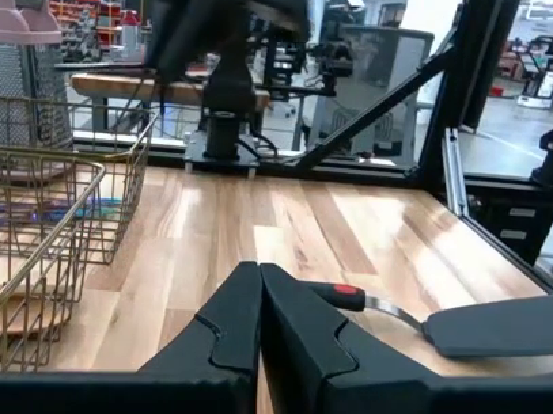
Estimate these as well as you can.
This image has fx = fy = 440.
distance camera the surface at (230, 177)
0.774 metres

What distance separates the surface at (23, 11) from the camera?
0.560 metres

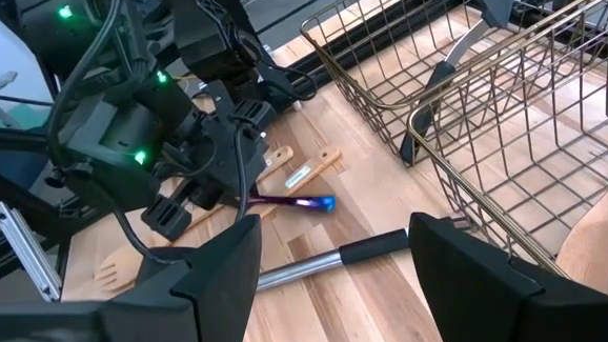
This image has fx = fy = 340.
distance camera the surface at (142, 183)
0.248 metres

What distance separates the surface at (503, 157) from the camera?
0.331 metres

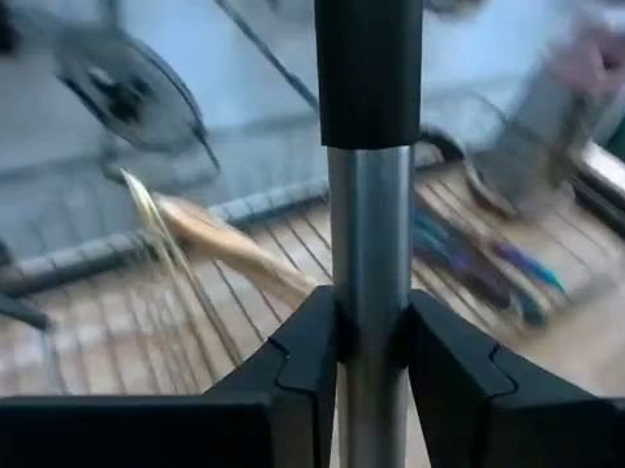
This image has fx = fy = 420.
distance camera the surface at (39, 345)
0.390 metres

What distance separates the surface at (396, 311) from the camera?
0.089 metres

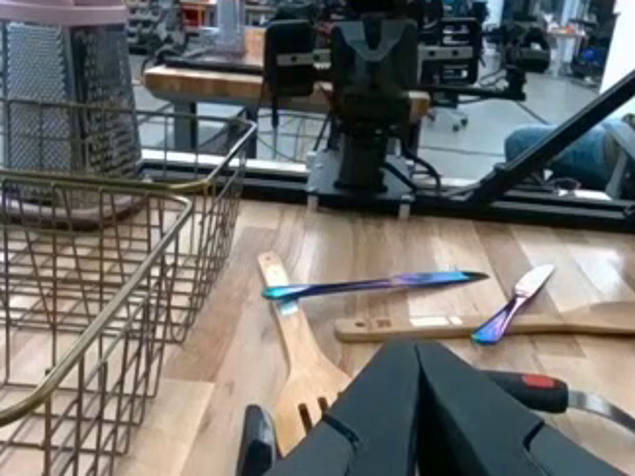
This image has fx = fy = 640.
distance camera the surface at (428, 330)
0.493 metres

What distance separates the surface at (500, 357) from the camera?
0.473 metres

